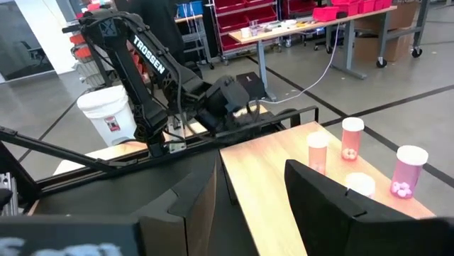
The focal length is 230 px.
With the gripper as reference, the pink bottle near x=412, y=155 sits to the right.
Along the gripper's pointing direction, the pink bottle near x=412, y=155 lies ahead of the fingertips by 0.13 m.
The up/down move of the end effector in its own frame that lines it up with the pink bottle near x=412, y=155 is 0.06 m down.
